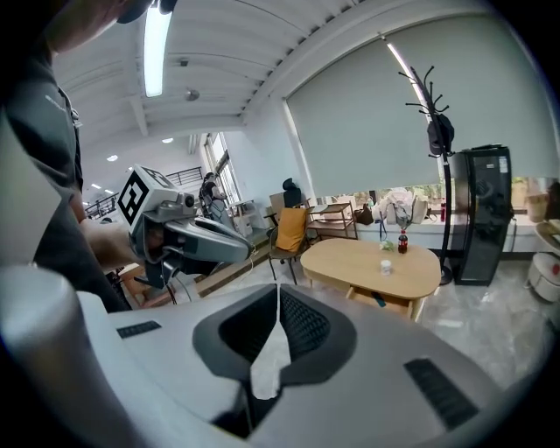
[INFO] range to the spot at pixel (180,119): 67 in.
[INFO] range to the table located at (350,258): 34 in.
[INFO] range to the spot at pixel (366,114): 44 in.
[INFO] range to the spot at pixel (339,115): 54 in.
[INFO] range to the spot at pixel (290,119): 75 in.
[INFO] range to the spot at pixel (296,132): 78 in.
